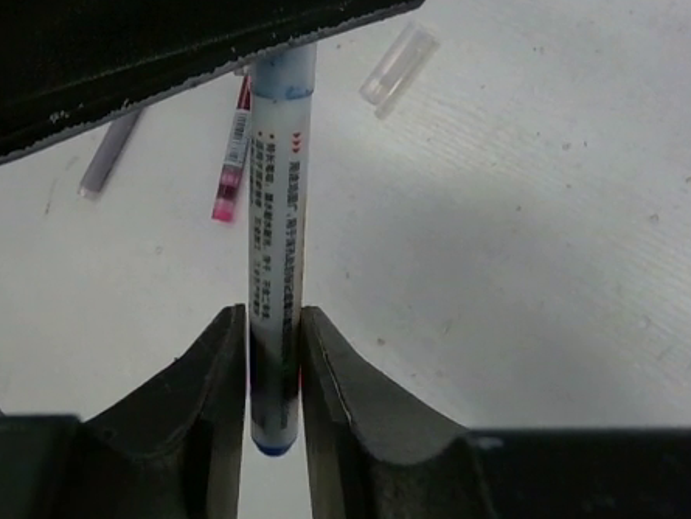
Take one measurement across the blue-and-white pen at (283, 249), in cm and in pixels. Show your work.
Actual size ≈ 1.0 cm
Edge pixels: (251, 248), (302, 251)
Size in pixels = √((302 - 251)² + (251 - 248)²) = 51 px
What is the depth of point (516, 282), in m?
0.244
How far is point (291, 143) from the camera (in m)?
0.111
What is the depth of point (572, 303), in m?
0.233
